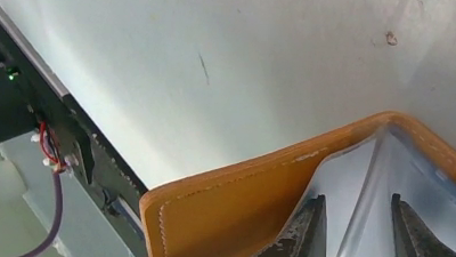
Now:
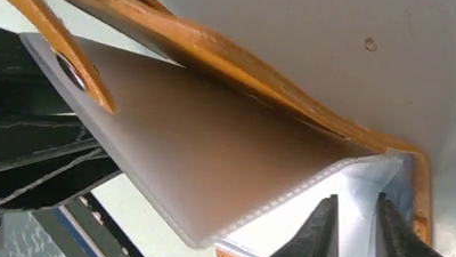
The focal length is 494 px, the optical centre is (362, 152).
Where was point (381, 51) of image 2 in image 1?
[401, 43]
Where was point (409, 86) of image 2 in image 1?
[430, 72]
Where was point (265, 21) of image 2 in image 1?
[300, 33]
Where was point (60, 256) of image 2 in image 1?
out of view
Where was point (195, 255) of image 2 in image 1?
out of view
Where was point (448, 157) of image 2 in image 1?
out of view
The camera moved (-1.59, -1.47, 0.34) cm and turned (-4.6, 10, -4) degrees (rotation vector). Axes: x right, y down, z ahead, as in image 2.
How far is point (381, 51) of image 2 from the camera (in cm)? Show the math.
Same point in image 1: (401, 43)
Lens distortion: small
Corrected for the turn = (401, 43) rotated by (4.6, -10, 4) degrees = (324, 1)
Parallax in x = 324 - 381 = -57 px
Pixels from centre = 324 - 362 = -38 px
Depth = (focal length · move right - pixels from centre · move ahead) / parallax = (494 · (-1.59) - (-38) · 0.34) / (-57) = (-785.46 - (-12.92)) / (-57) = -772.54 / (-57) = 13.6 cm
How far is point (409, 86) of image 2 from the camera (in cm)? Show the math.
Same point in image 1: (430, 72)
Lens distortion: small
Corrected for the turn = (430, 72) rotated by (4.6, -10, 4) degrees = (351, 34)
Parallax in x = 351 - 409 = -58 px
Pixels from centre = 351 - 362 = -11 px
Depth = (focal length · move right - pixels from centre · move ahead) / parallax = (494 · (-1.59) - (-11) · 0.34) / (-58) = (-785.46 - (-3.74)) / (-58) = -781.72 / (-58) = 13.5 cm
